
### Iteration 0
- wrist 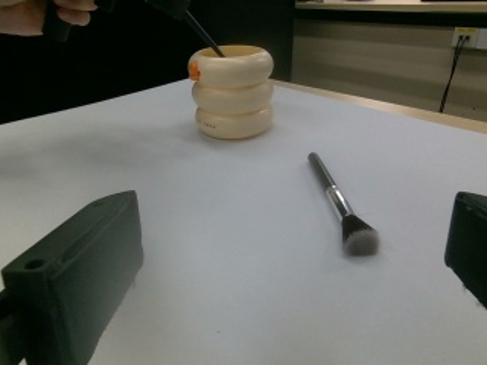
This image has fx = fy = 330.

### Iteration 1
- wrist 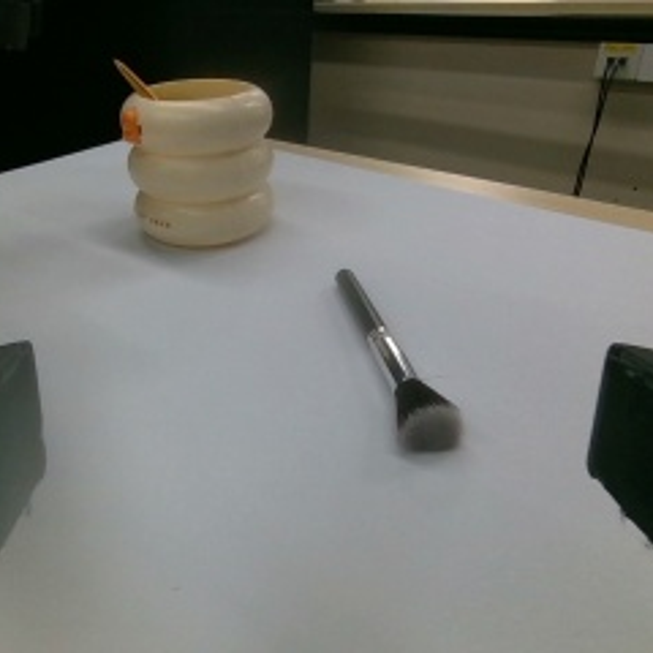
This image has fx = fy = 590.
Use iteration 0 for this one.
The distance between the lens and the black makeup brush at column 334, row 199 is 11.0 inches.
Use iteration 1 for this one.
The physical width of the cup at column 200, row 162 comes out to 3.8 inches.
